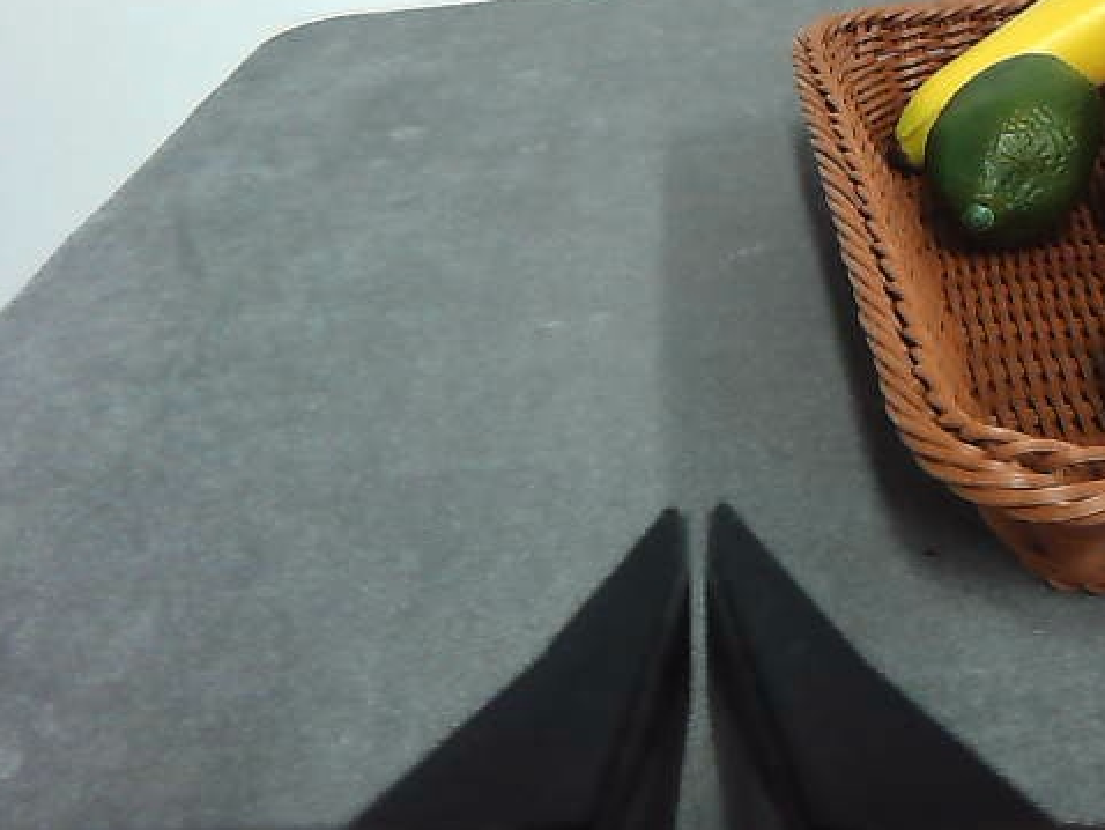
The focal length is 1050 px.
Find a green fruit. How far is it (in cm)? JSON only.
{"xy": [1018, 135], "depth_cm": 34.0}
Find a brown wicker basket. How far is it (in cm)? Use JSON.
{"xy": [988, 341], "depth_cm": 32.8}
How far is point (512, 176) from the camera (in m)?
0.480
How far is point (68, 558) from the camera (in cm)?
29.8
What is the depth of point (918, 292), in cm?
27.7
